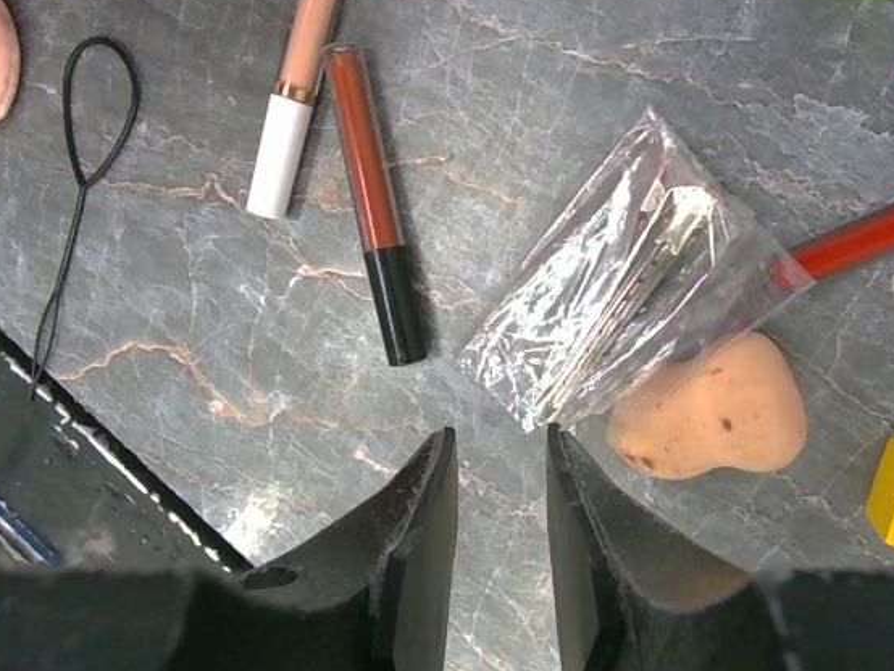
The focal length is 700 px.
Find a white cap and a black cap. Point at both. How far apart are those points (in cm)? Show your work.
White cap: at (291, 113), depth ~ 22.5 cm
Black cap: at (384, 260), depth ~ 22.4 cm
Offset across the image ~ 5.7 cm
Depth offset = 22.5 - 22.4 = 0.1 cm
Total distance = sqrt(offset across the image**2 + depth offset**2) = sqrt(5.7**2 + 0.1**2) = 5.7 cm
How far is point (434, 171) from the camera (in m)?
0.227
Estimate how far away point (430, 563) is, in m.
0.098
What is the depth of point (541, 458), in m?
0.235
